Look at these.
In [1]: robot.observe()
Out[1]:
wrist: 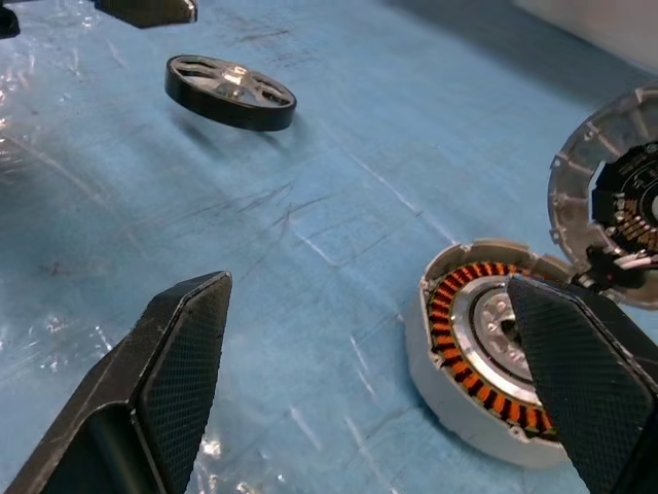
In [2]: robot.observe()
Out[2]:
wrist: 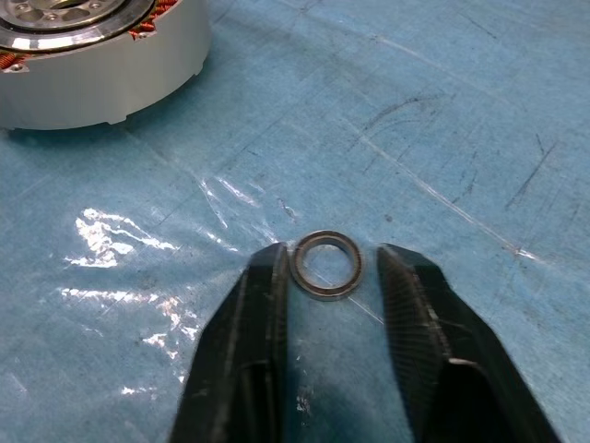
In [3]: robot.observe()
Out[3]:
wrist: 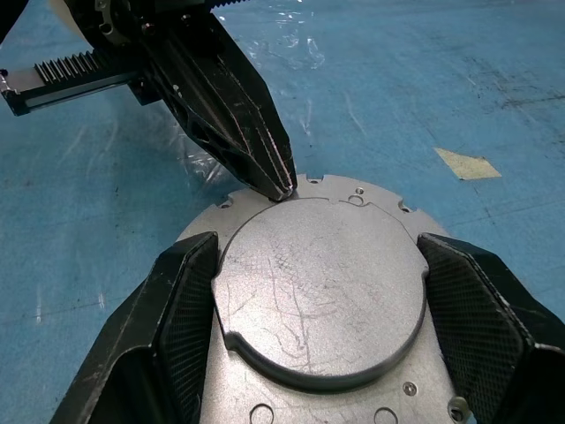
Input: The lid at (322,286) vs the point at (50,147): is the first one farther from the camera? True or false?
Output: False
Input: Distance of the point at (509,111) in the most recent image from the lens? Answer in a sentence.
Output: The distance between the lens and the point at (509,111) in the most recent image is 236 mm.
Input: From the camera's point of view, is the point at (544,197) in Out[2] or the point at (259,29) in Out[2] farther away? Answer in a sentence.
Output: Of the point at (259,29) in Out[2] and the point at (544,197) in Out[2], the one farther from the camera is the point at (259,29) in Out[2].
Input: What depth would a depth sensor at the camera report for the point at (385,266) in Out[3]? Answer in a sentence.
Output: The point at (385,266) in Out[3] sits 90 mm from the camera.
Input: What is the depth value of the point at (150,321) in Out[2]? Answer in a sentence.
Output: Relative to the camera, the point at (150,321) in Out[2] sits at a depth of 98 mm.
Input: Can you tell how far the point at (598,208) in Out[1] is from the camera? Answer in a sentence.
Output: The depth at the point at (598,208) in Out[1] is 149 mm.
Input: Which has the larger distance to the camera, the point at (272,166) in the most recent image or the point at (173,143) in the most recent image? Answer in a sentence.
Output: Between the point at (173,143) in the most recent image and the point at (272,166) in the most recent image, the one that lies farther from the camera is the point at (173,143) in the most recent image.
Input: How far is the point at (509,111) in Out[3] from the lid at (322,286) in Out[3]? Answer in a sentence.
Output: The estimated distance from the lid at (322,286) in Out[3] to the point at (509,111) in Out[3] is 228 mm.
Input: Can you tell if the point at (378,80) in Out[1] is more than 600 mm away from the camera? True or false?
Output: False
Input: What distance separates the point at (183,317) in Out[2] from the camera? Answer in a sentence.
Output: The distance from the camera to the point at (183,317) in Out[2] comes out to 98 mm.
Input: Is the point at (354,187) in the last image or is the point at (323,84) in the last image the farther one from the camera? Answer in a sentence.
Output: Between the point at (354,187) in the last image and the point at (323,84) in the last image, the one lying at greater depth is the point at (323,84) in the last image.
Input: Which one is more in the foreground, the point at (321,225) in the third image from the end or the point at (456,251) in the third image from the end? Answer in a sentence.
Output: From the camera's viewpoint, the closer of the point at (321,225) in the third image from the end and the point at (456,251) in the third image from the end is the point at (456,251) in the third image from the end.
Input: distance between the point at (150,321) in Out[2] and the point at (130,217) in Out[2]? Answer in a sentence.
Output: The distance of the point at (150,321) in Out[2] from the point at (130,217) in Out[2] is about 35 mm.
